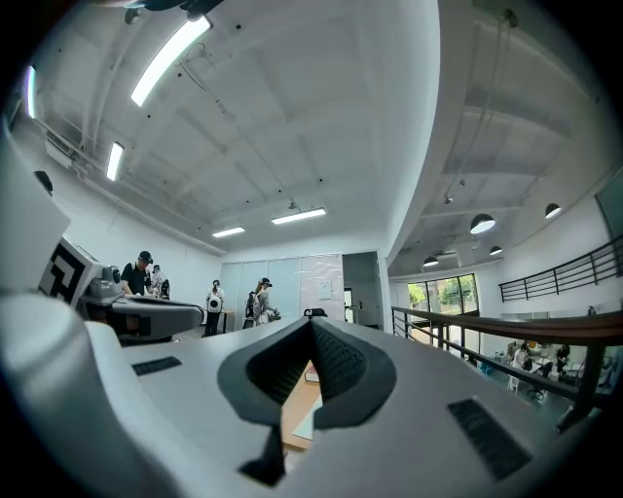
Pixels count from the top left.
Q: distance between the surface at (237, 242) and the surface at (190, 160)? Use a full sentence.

Measured in 3D, the distance from the surface at (237, 242) to the surface at (190, 160) is 10.0 ft.

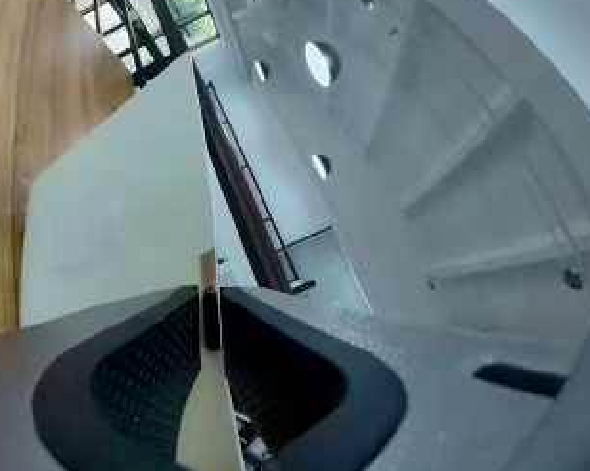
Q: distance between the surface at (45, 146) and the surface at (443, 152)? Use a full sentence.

Measured in 3D, the distance from the surface at (45, 146) to the surface at (443, 152) is 14.9 ft.

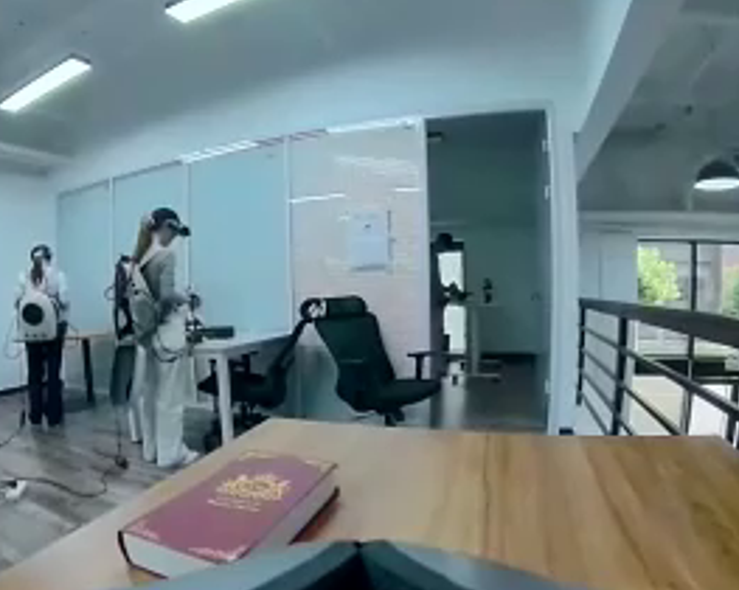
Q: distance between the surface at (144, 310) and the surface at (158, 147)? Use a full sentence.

Measured in 3D, the distance from the surface at (144, 310) to the surface at (158, 147) is 7.4 ft.

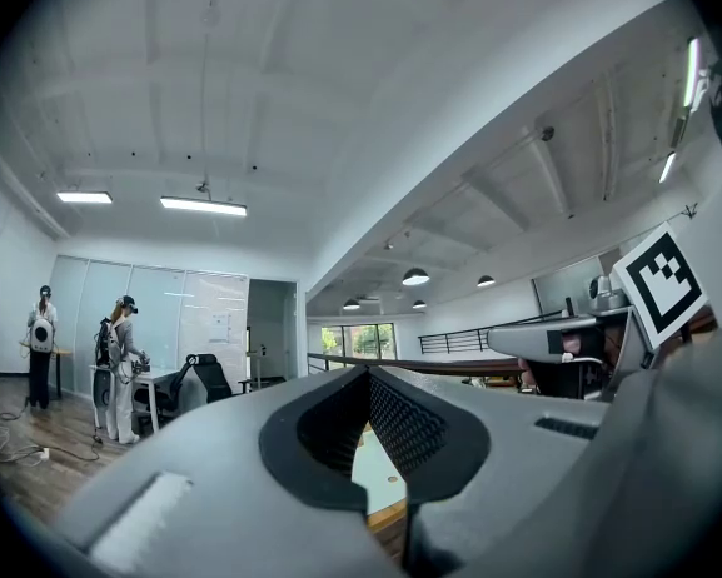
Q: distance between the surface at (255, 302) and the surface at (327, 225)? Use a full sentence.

Measured in 3D, the distance from the surface at (255, 302) to the surface at (327, 225) is 12.7 ft.

